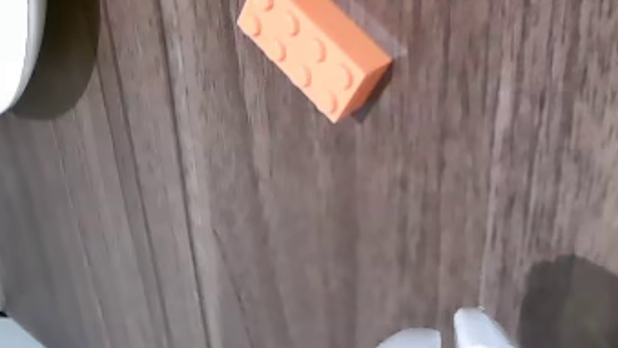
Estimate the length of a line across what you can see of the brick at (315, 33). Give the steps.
Physical span ≈ 2.0 cm
Endpoints: (281, 68), (341, 8)
Apparent span = √((341 − 281)² + (68 − 8)²) = 85 px
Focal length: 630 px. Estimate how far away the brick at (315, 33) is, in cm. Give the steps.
Depth = focal length × physical span ÷ apparent span = 630 × 2.0 ÷ 85 = 14.8 cm
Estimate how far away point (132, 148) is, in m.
0.227
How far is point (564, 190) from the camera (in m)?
0.126
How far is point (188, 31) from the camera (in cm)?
18.3
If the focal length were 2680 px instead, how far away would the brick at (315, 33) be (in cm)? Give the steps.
Depth = focal length × physical span ÷ apparent span = 2680 × 2.0 ÷ 85 = 63.1 cm
